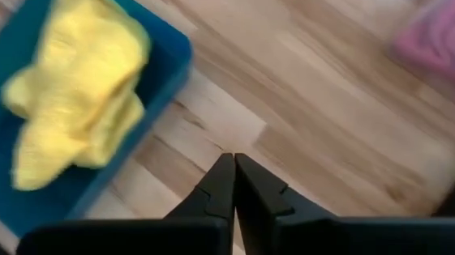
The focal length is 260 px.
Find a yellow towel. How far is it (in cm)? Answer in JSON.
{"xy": [70, 93], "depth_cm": 23.6}
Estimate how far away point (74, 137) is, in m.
0.24
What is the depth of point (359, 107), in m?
0.31
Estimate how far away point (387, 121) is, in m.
0.30
